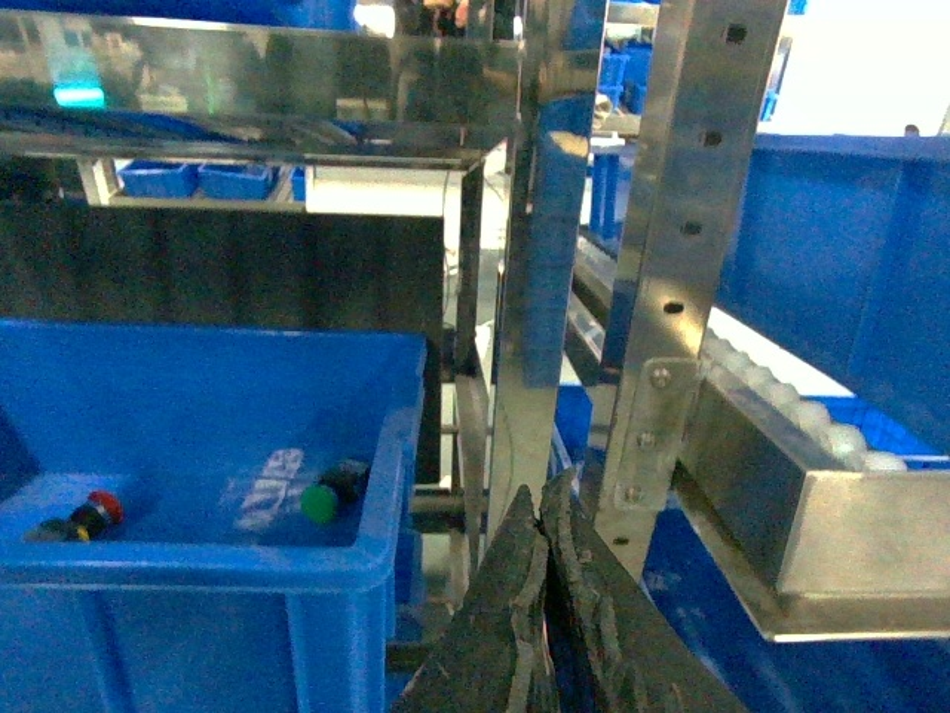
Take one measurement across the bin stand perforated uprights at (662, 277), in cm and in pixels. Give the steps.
True size ≈ 5.9 cm
Endpoints: (618, 268), (716, 290)
Size in pixels = √((716 − 618)² + (290 − 268)²) = 100 px
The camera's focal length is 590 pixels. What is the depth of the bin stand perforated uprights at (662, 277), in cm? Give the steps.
Depth = focal length × true size / size in pixels = 590 × 5.9 / 100 = 34.8 cm
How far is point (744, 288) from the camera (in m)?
0.558
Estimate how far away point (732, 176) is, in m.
0.314
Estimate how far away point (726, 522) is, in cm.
36.2
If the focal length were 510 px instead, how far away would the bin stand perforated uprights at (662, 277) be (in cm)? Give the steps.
Depth = focal length × true size / size in pixels = 510 × 5.9 / 100 = 30.1 cm
